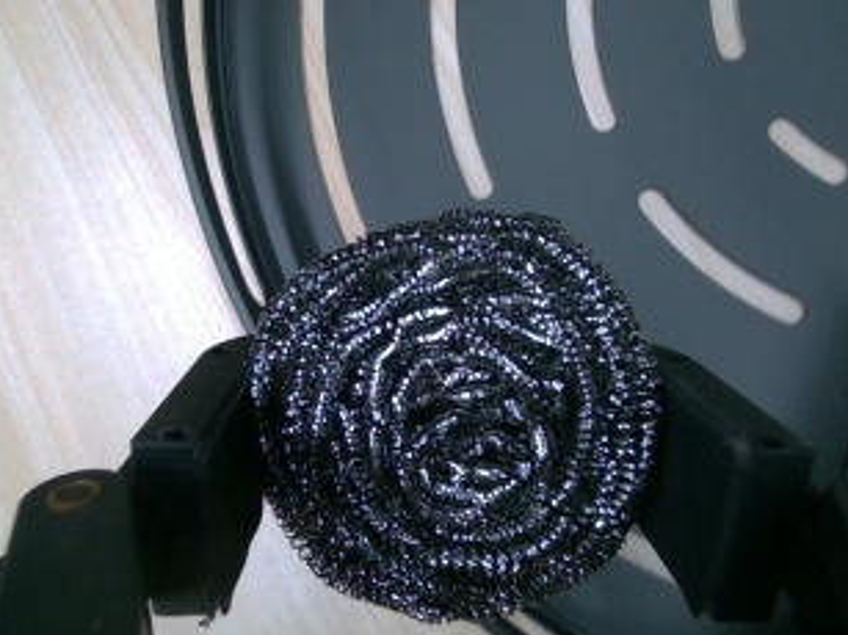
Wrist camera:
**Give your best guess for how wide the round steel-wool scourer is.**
~4.6 centimetres

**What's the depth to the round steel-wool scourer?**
~6.3 centimetres

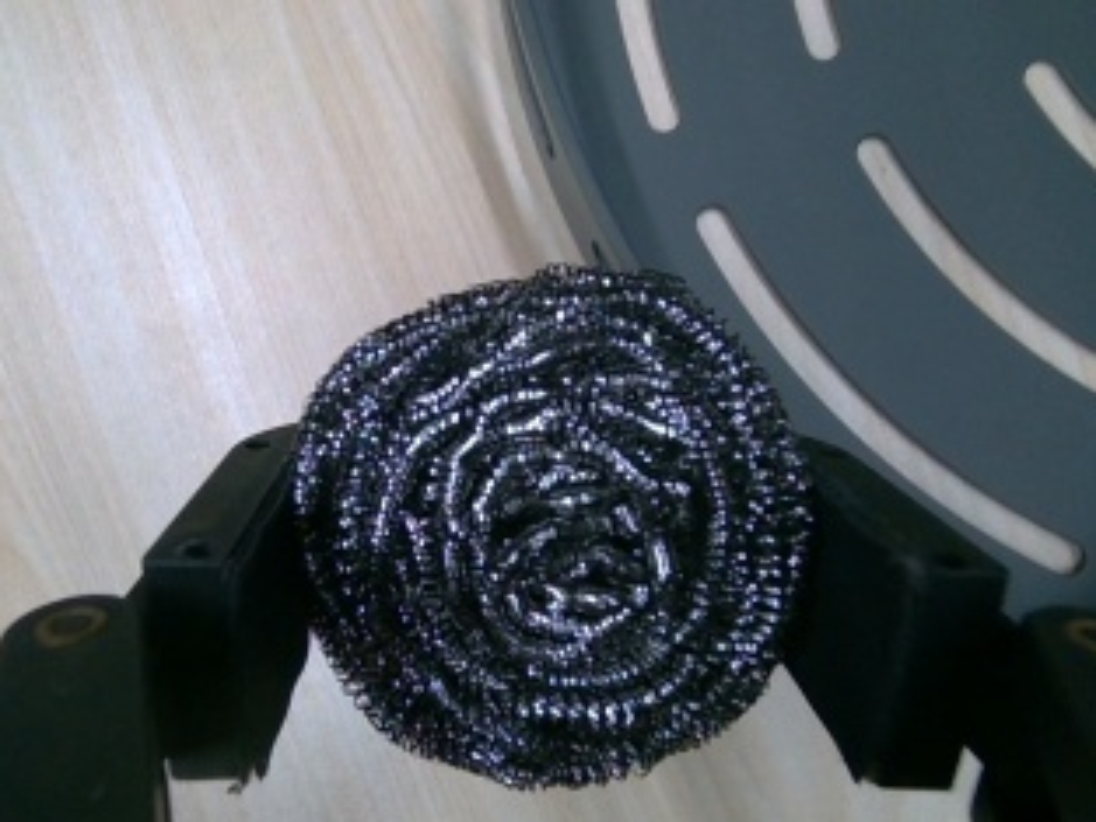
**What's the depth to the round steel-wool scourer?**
~6.3 centimetres

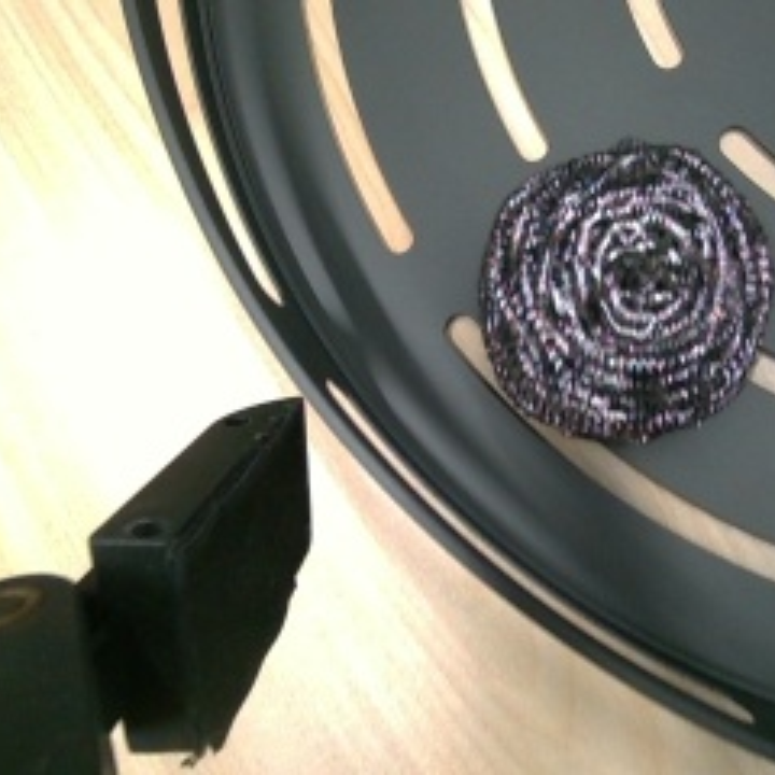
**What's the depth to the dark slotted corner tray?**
~16.4 centimetres

